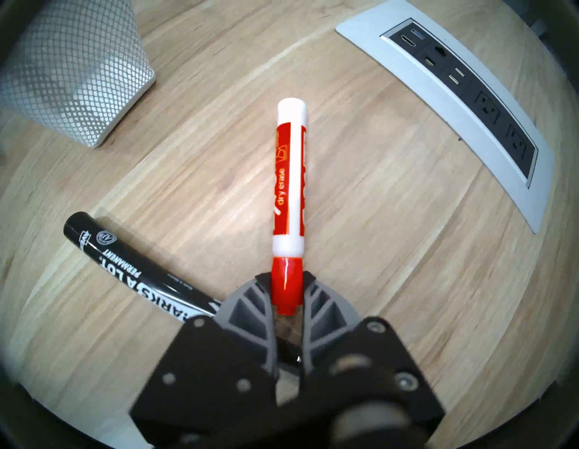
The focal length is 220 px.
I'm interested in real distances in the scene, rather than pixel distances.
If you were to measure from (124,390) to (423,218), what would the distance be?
0.217 meters

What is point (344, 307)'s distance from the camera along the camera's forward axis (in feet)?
0.273

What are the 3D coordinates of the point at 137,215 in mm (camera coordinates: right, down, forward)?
(-90, -2, 125)

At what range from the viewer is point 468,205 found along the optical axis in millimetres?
141

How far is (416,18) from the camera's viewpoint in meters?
0.174

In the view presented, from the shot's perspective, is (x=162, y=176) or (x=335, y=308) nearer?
(x=335, y=308)

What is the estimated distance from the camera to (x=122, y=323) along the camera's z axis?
113mm

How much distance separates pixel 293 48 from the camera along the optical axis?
15.3 cm

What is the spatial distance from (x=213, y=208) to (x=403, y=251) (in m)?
0.119

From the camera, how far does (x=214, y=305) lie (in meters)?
0.104

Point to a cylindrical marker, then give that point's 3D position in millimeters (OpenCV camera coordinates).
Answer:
[289, 187], at (2, -16, 112)

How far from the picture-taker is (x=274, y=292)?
104 mm

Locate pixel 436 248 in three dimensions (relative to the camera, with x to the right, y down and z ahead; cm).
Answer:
(9.7, 1.9, 13.4)

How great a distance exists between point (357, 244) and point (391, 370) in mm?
81

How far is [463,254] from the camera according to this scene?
0.441 ft

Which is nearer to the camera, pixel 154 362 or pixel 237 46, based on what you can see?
pixel 154 362

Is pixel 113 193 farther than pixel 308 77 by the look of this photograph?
No

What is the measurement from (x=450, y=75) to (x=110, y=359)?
33.4cm
